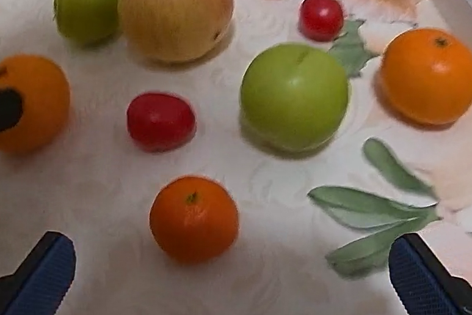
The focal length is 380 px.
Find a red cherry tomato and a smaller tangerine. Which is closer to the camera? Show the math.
Red cherry tomato: at (159, 118), depth ≈ 18.0 cm
Smaller tangerine: at (192, 214), depth ≈ 13.8 cm
Depths: 13.8 < 18.0
Answer: smaller tangerine
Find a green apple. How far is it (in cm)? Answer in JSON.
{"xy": [294, 96], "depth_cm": 15.7}
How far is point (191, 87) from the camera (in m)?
0.22
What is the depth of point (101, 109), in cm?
21.8
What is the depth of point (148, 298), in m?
0.14
